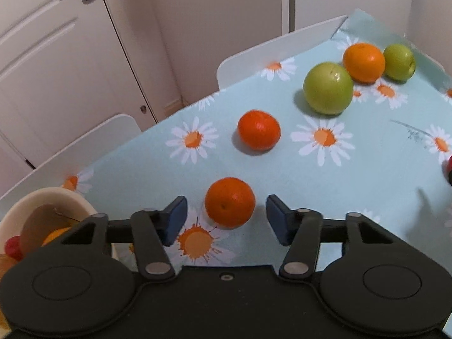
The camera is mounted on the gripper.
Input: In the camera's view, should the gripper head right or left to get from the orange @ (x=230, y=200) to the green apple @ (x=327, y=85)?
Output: right
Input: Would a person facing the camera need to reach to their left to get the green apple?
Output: yes
